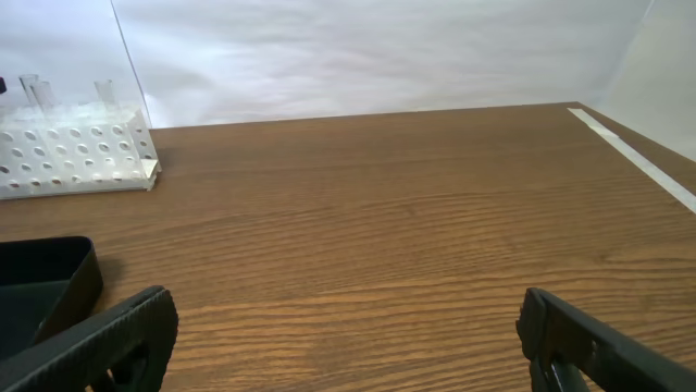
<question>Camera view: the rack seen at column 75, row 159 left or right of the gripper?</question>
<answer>left</answer>
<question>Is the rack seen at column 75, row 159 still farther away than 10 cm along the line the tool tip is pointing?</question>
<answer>Yes</answer>
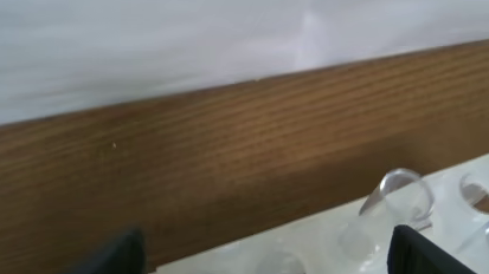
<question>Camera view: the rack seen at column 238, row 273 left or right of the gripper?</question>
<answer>left</answer>
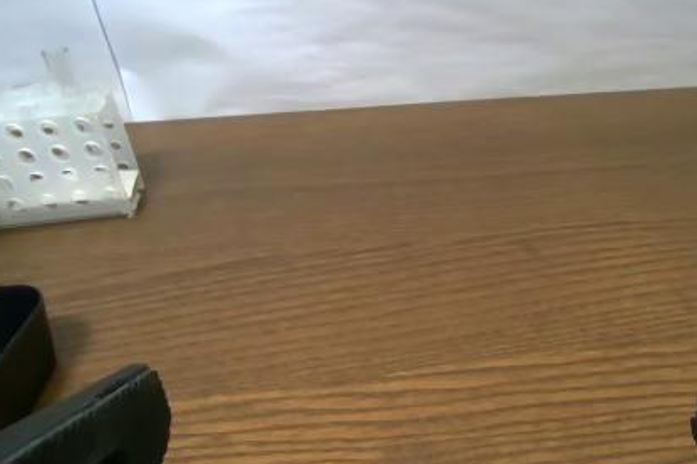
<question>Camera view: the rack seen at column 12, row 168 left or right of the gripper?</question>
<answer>left</answer>
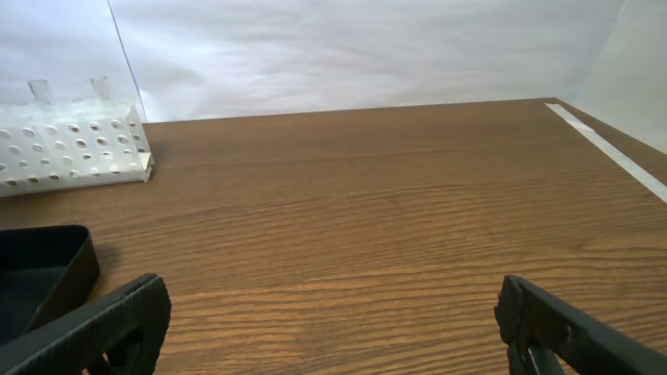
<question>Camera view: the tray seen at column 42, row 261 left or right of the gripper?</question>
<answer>left</answer>
